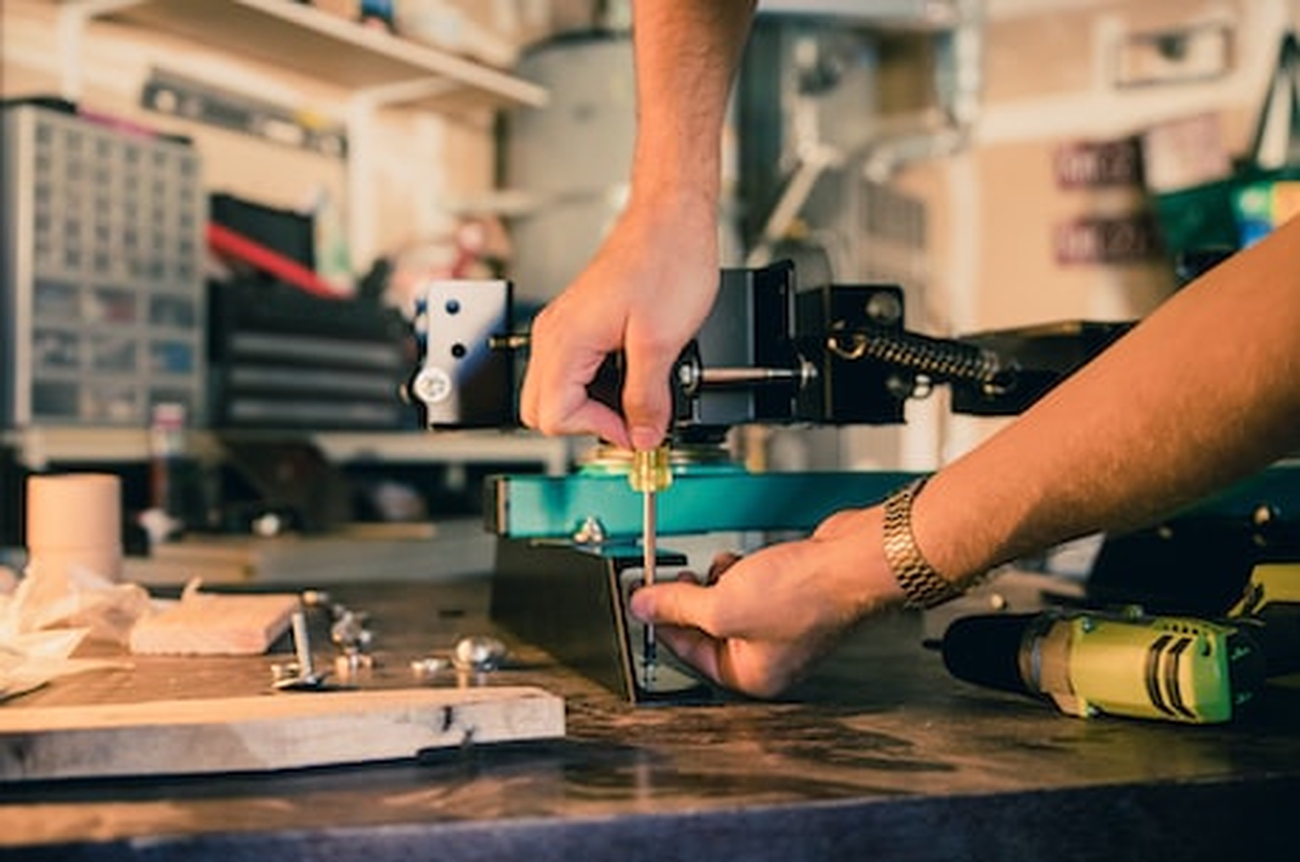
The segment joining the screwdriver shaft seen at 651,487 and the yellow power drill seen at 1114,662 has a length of twenty-eight centimetres.
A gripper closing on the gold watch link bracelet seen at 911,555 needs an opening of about two centimetres.
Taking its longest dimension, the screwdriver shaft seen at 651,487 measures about thirteen centimetres.
